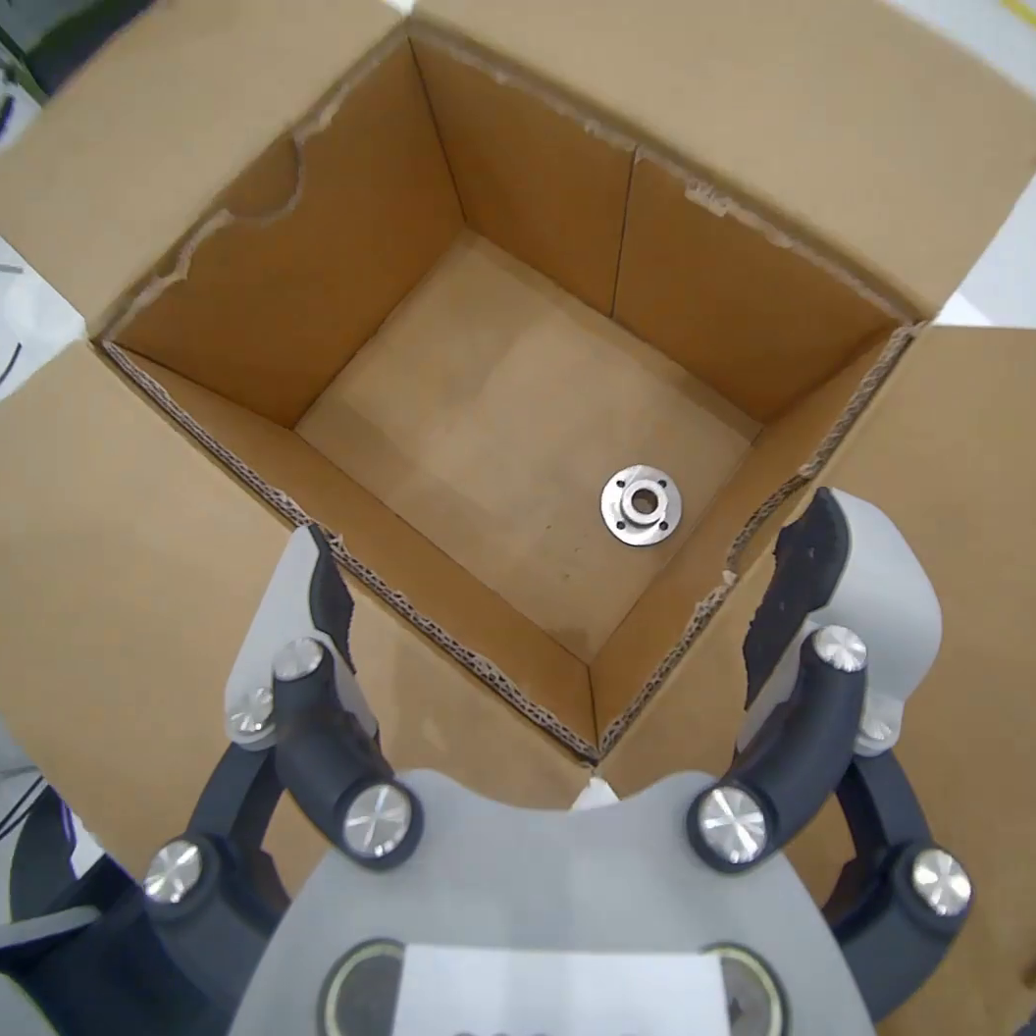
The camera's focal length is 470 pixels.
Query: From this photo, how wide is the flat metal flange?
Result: 5.8 cm
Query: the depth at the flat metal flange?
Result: 34.0 cm
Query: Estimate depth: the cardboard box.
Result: 25.3 cm
